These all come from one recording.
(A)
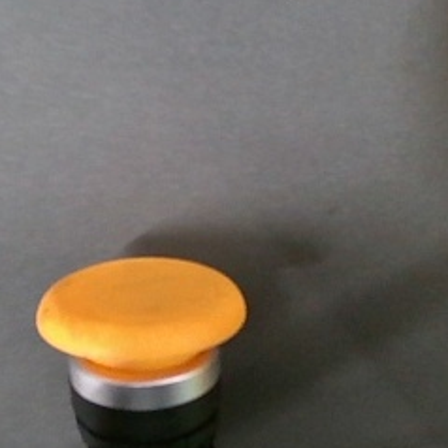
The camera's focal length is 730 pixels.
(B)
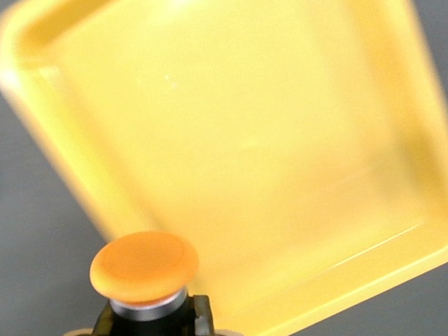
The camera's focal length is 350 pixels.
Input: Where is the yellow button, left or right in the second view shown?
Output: Left
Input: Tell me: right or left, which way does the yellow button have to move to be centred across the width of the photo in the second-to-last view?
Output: Right
